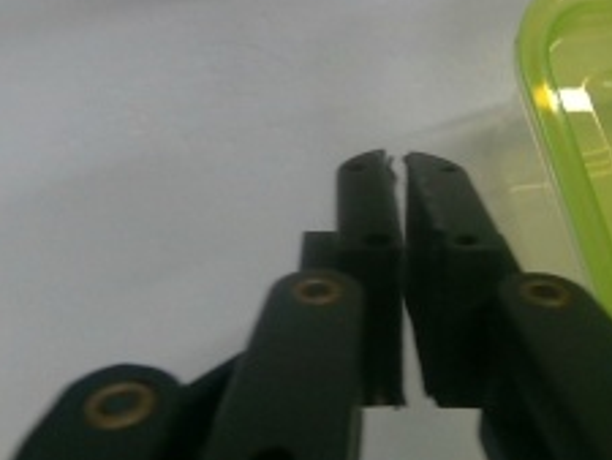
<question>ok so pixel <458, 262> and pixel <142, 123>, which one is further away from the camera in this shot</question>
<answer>pixel <142, 123></answer>
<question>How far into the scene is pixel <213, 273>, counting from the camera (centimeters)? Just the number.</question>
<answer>14.8</answer>
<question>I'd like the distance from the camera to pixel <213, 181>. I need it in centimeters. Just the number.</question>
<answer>15.4</answer>
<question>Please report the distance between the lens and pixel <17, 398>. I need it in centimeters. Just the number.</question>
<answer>13.8</answer>
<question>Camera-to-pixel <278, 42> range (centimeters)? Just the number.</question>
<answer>16.5</answer>
